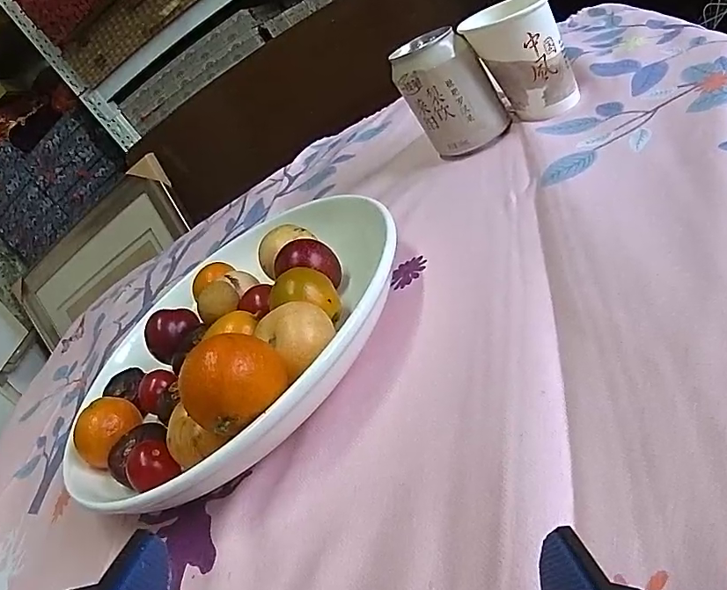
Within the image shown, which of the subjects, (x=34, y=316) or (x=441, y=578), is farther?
(x=34, y=316)

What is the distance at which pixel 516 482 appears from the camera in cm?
16.3

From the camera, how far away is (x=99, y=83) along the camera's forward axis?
1.152m

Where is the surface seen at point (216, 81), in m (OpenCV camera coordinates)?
(-0.326, -0.496, 1.137)

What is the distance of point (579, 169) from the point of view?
0.923 ft

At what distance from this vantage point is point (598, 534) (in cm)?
13.2

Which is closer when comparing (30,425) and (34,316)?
(30,425)

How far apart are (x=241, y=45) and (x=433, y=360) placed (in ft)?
3.735

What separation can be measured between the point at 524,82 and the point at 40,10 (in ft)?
3.762

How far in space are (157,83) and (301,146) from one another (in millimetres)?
406

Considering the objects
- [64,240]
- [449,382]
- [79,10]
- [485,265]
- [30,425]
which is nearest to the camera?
[449,382]

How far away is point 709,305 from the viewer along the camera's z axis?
164mm

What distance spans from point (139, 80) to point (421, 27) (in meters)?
0.693

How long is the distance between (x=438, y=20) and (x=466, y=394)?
1028mm

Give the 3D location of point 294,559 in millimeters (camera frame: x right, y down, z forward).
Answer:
(-27, 102, 191)

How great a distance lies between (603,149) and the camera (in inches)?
11.21

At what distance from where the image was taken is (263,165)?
3.979 feet

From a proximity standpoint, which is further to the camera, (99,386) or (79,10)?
(79,10)

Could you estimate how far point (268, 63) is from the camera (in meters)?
1.108

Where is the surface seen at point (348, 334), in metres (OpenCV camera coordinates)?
(-0.006, 0.017, 0.227)

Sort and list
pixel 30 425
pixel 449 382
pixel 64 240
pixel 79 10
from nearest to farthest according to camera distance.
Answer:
pixel 449 382
pixel 30 425
pixel 79 10
pixel 64 240

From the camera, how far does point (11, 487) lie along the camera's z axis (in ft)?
1.394

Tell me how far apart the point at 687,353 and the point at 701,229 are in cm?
6.5
